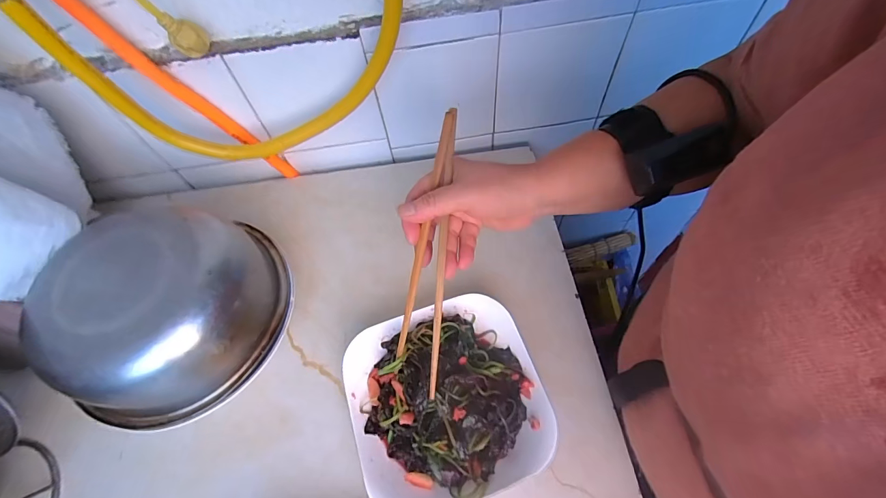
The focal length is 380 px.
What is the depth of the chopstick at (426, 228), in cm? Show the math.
Edge pixels: (456, 108), (401, 354)
Actual span ~ 22.5 cm
Span in pixels = sqrt((456 - 401)**2 + (354 - 108)**2) = 252 px
Depth = focal length * actual span / span in pixels = 380 * 22.5 / 252 = 33.9 cm
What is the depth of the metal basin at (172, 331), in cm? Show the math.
Edge pixels: (20, 316), (290, 314)
Actual span ~ 25.3 cm
Span in pixels = sqrt((290 - 20)**2 + (316 - 314)**2) = 270 px
Depth = focal length * actual span / span in pixels = 380 * 25.3 / 270 = 35.6 cm
